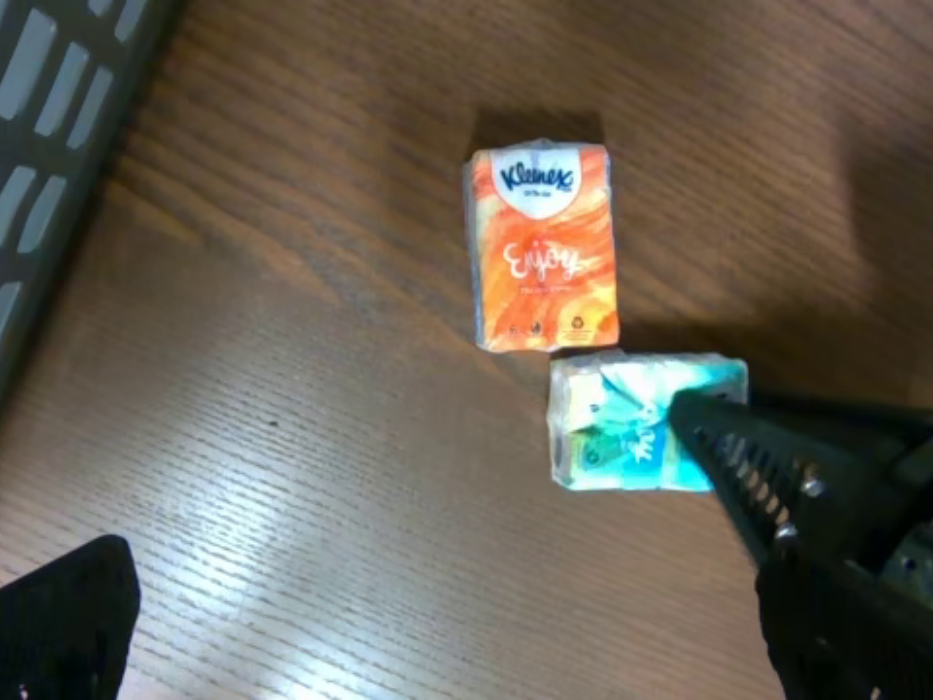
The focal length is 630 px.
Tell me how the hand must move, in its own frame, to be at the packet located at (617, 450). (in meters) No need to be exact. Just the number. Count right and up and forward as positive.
(0.07, -0.07, 0.13)

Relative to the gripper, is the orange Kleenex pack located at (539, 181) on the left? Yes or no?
no

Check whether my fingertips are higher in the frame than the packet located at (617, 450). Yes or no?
no

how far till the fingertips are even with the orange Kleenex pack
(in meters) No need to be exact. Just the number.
0.16

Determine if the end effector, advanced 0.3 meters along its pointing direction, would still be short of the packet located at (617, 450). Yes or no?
no

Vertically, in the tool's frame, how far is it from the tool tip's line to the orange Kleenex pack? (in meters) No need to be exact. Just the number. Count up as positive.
0.03

